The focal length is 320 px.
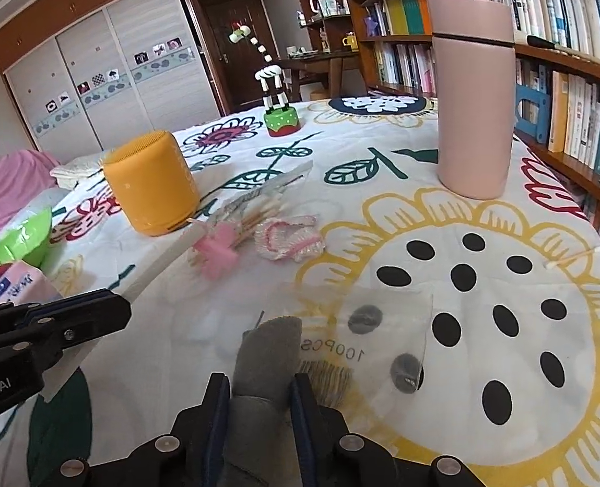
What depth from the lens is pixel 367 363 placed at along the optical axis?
5.61 inches

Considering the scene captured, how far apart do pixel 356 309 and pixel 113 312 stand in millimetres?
127

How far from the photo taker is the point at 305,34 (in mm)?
2983

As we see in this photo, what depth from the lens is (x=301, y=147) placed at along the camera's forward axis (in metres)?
0.37

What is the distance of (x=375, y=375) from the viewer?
0.449ft

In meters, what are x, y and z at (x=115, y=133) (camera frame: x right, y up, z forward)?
(-2.059, 1.374, 3.146)

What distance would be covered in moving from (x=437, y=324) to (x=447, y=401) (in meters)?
0.04

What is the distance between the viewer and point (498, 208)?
0.22 m

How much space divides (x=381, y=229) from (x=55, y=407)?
253 mm

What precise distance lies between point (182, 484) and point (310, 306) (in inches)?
5.06

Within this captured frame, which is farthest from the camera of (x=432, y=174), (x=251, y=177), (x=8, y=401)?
(x=251, y=177)

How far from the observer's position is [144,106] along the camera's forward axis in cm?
308.3

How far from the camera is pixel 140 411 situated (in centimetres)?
13.8

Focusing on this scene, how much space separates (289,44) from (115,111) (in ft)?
7.82

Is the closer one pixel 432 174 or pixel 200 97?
pixel 432 174

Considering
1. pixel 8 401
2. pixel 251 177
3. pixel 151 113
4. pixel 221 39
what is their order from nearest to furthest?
pixel 8 401 → pixel 251 177 → pixel 151 113 → pixel 221 39

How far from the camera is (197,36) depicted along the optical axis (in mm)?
2856

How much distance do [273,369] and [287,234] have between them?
12.4 centimetres

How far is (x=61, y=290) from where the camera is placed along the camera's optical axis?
244 mm

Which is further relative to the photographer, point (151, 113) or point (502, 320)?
point (151, 113)

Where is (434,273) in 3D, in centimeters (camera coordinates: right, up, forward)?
(8.0, -1.5, 17.9)

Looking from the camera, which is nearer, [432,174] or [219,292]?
[219,292]

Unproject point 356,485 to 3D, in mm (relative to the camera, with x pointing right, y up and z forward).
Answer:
(15, -53, 56)
